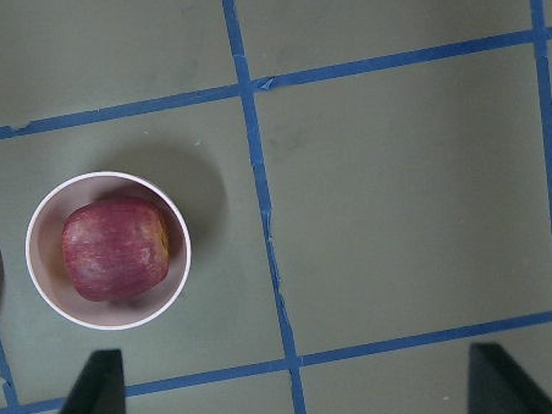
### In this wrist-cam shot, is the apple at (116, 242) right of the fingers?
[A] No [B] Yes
[A]

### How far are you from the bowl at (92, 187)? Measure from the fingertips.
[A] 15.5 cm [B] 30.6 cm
[B]

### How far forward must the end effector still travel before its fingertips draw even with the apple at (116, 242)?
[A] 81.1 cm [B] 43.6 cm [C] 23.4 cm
[C]

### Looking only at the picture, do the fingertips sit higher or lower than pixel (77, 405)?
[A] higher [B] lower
[A]

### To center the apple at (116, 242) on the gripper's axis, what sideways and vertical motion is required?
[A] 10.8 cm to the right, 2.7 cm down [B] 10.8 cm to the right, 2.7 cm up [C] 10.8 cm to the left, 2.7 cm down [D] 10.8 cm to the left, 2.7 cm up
[C]

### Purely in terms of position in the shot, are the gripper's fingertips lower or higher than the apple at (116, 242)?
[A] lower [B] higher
[A]

